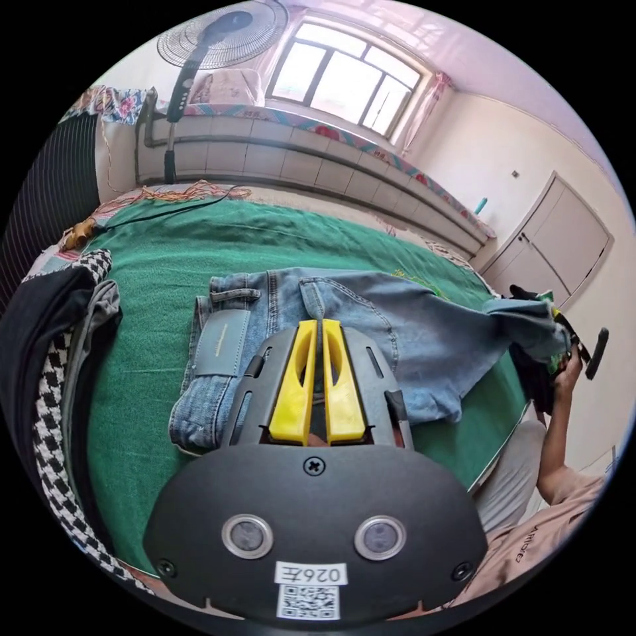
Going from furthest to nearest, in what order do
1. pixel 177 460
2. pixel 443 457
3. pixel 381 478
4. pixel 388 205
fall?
pixel 388 205
pixel 443 457
pixel 177 460
pixel 381 478

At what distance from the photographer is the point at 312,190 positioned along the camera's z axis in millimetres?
1086

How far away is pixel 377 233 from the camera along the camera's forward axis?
61.6 centimetres

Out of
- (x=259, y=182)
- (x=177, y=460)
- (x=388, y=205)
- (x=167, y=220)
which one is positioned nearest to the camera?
(x=177, y=460)

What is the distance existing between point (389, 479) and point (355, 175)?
1472mm

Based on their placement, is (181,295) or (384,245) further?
(384,245)

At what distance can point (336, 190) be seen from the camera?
1.118 meters

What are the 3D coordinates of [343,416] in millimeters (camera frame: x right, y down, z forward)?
(9, 37, 67)

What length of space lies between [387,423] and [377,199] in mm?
1581

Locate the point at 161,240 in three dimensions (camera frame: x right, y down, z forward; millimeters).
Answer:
(-364, -189, 309)

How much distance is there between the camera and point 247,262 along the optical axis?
348mm

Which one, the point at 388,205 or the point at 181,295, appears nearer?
the point at 181,295

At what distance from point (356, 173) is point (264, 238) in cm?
109.3

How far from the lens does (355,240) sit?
0.529 m

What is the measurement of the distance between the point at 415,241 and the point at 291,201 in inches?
24.11

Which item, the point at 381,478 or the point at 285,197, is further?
the point at 285,197

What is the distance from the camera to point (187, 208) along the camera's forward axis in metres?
0.369

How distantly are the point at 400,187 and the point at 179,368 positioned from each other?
5.473ft

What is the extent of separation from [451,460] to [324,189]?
1464 mm

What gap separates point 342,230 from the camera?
0.534 meters

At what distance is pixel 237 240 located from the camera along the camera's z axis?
38.5 centimetres

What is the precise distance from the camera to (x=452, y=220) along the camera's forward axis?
1.468 meters

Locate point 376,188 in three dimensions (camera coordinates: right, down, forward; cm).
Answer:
(42.1, -99.4, 113.9)
